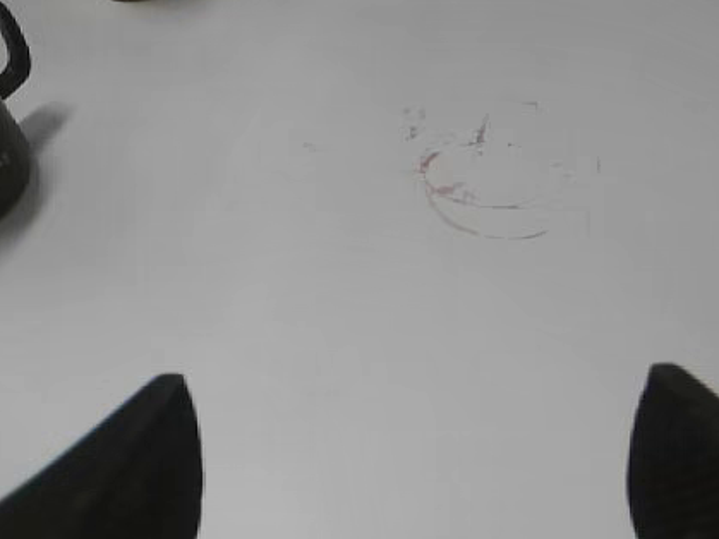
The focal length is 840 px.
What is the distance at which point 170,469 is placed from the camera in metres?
0.108

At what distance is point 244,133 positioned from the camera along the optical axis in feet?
1.532

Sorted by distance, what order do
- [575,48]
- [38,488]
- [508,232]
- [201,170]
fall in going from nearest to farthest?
[38,488]
[508,232]
[201,170]
[575,48]

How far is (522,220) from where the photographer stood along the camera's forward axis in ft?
1.377

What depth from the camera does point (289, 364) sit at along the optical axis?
373 millimetres

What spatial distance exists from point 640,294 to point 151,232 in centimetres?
23.9

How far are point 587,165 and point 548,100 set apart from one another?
0.055 metres

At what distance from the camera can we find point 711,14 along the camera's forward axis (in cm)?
52.0

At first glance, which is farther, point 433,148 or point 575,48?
point 575,48

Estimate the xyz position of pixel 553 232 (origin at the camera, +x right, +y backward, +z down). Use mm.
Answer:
(97, -414, -18)

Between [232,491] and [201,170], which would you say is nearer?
[232,491]

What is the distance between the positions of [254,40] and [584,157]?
0.213 metres

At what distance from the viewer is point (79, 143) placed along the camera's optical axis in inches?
18.33

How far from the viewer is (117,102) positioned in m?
0.486

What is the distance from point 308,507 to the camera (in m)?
0.333

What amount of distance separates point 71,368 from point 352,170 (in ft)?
0.549

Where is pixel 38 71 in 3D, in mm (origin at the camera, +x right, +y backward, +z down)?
(-184, -504, -114)

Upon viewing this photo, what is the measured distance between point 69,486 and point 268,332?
0.967 ft

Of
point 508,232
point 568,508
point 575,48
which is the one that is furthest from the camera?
point 575,48

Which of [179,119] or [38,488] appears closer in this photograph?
[38,488]

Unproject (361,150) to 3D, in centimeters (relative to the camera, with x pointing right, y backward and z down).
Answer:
(0.1, -45.5, -6.4)

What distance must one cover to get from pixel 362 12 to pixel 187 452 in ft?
1.502

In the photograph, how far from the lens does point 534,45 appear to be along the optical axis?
507 mm
